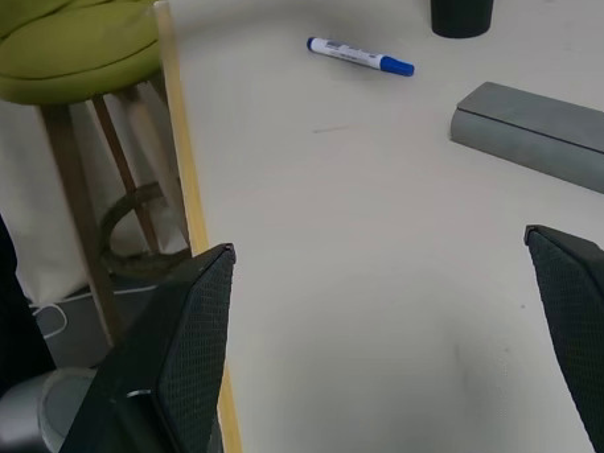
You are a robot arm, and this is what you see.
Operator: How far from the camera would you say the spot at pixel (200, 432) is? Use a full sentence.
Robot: The spot at pixel (200, 432) is at a depth of 10 centimetres.
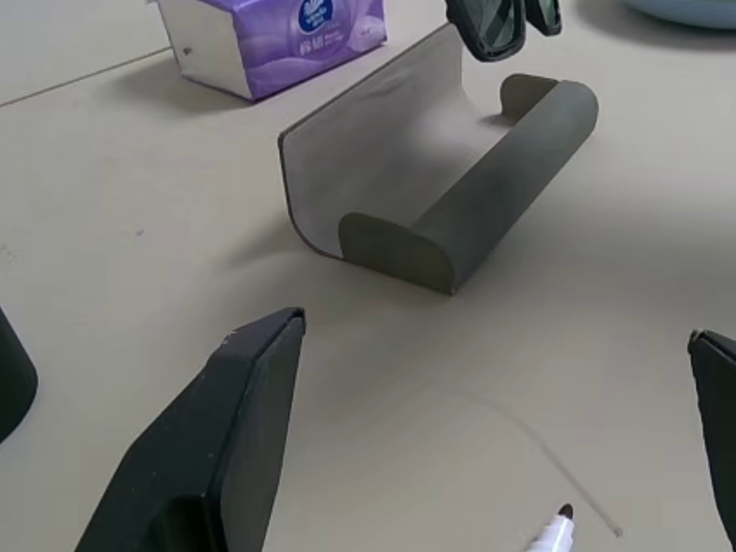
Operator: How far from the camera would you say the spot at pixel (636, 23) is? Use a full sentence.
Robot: The spot at pixel (636, 23) is at a depth of 49 centimetres.
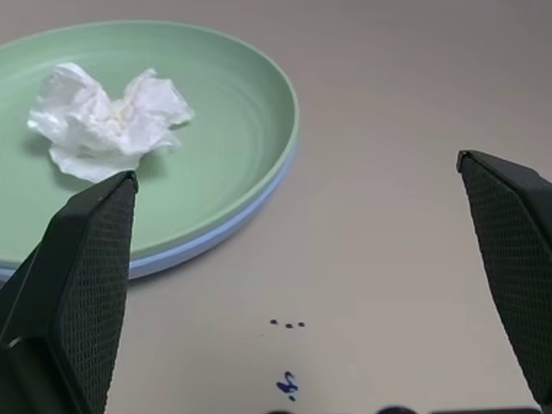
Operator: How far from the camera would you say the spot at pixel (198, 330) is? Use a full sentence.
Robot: The spot at pixel (198, 330) is at a depth of 23 centimetres.
